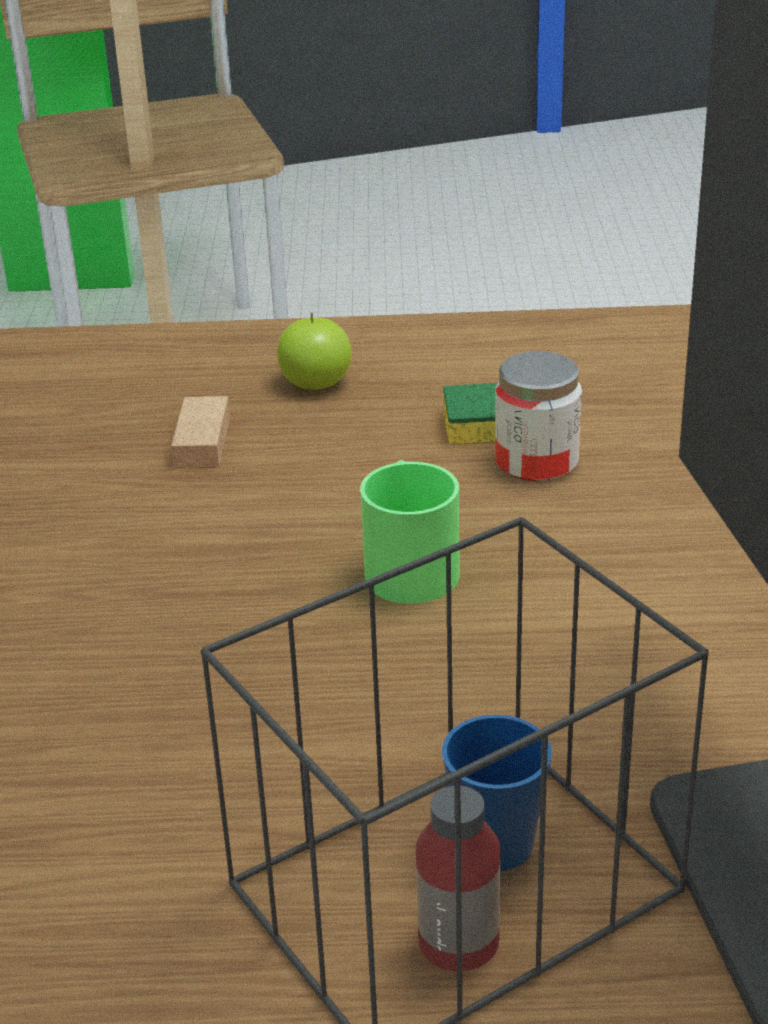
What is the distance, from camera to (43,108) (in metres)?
3.226

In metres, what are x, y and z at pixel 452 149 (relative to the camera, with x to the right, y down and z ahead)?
(0.180, -0.950, 4.108)

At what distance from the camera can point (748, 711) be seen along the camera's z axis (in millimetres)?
1098

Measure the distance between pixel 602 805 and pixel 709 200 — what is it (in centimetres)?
39.5

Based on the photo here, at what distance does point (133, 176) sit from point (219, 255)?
33.19 inches

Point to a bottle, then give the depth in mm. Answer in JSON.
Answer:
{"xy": [443, 884], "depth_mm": 877}

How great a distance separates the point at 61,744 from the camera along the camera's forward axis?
43.01 inches

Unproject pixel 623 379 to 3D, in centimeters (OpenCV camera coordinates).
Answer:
(23.1, -12.8, 151.1)

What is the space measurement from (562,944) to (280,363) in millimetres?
722

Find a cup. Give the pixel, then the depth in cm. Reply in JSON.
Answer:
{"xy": [508, 801], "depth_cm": 93.6}

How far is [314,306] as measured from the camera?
333.9cm

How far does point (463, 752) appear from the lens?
3.223 ft

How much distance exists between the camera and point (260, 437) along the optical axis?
4.727 ft

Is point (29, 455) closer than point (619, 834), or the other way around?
point (619, 834)

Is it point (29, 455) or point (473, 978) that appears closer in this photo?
point (473, 978)

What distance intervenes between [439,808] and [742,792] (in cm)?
24.8

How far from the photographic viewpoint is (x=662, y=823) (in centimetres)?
99.6

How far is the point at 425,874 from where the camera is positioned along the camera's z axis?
34.76 inches

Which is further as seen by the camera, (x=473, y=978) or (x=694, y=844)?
(x=694, y=844)
